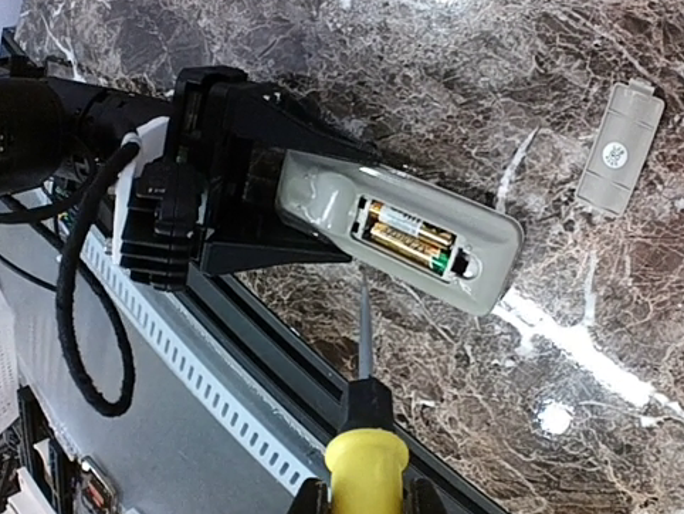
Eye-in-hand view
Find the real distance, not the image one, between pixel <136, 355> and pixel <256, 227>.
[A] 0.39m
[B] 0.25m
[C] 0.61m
[B]
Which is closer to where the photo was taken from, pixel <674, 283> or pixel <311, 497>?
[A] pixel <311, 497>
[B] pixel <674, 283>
[A]
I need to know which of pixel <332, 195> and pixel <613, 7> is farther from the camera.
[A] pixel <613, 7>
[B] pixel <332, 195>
[B]
